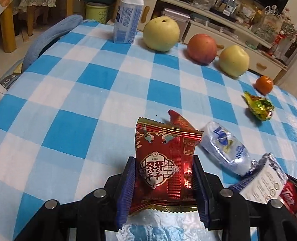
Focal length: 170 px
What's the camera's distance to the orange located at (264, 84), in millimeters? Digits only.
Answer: 366
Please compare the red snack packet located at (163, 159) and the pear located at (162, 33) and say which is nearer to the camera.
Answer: red snack packet
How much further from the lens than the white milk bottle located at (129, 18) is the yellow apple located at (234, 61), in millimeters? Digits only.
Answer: 48
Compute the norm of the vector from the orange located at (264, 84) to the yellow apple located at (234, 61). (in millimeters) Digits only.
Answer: 116
